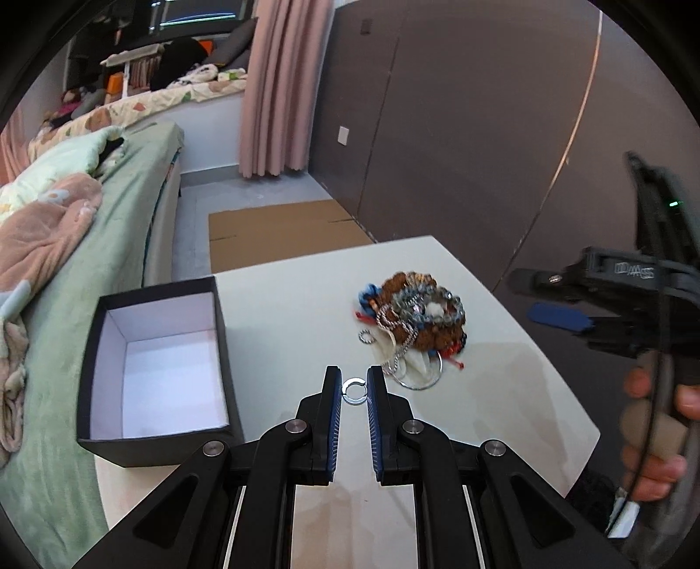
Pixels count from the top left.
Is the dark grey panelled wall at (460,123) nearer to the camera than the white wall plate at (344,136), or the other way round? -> The dark grey panelled wall sits closer.
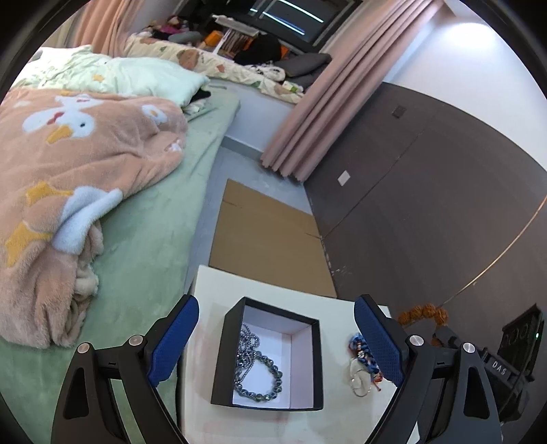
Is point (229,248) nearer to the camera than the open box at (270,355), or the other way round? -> The open box at (270,355) sits closer.
